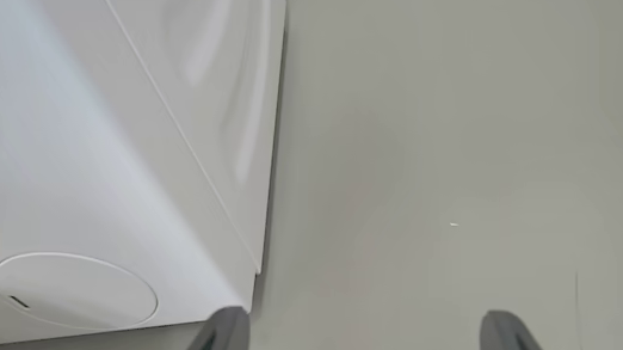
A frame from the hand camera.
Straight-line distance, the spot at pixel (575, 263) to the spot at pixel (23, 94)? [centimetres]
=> Going straight from the spot at pixel (575, 263) to the spot at pixel (23, 94) covers 35.6 centimetres.
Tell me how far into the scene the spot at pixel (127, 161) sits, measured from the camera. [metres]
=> The range from the camera to the spot at pixel (127, 161) is 0.302 metres.
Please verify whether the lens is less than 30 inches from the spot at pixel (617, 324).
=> Yes.
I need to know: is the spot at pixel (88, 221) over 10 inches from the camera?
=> Yes.
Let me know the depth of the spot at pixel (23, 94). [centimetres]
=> From the lens, the spot at pixel (23, 94) is about 27.0 centimetres away.
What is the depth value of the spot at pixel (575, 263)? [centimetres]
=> From where the picture was taken, the spot at pixel (575, 263) is about 40.4 centimetres away.
